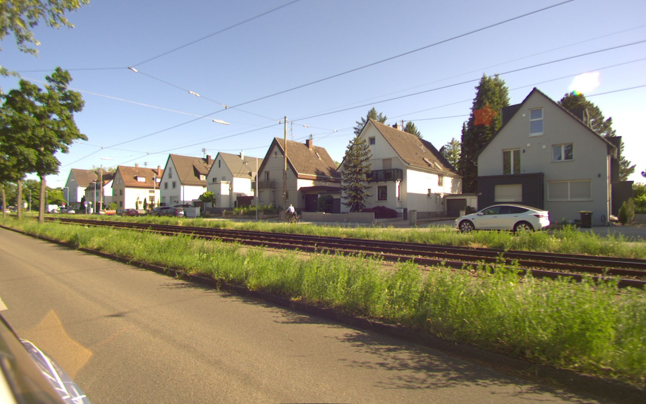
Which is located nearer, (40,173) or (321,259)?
(321,259)

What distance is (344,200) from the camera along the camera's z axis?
37.4 meters

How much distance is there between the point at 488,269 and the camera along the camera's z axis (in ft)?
28.3

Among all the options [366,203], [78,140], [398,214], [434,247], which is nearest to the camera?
[434,247]

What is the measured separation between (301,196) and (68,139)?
81.8ft

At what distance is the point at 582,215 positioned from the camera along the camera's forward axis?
70.0ft

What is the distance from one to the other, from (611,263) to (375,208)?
24405 mm

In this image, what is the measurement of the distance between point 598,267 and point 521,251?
225 centimetres

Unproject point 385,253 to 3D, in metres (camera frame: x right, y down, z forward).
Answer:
(2.56, 1.95, 12.83)

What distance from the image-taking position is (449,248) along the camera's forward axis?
12.7 m

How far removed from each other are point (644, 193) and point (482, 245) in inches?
1940

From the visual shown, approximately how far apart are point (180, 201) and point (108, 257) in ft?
183

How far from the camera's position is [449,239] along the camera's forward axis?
12.7 meters

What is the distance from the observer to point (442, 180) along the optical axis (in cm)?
3945

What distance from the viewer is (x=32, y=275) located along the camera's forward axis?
840 cm

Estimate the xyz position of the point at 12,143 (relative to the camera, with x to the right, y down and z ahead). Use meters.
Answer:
(-20.81, -3.82, 22.89)

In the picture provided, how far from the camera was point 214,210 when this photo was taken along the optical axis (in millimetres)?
51483

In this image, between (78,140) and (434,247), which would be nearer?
(434,247)

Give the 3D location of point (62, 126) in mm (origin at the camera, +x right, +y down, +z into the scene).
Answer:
(-19422, -5504, 25468)

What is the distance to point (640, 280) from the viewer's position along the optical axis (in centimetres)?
718

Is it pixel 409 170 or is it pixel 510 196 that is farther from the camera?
pixel 409 170

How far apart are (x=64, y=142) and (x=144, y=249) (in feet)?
70.6

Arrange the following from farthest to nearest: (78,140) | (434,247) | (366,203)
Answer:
(366,203) > (78,140) > (434,247)
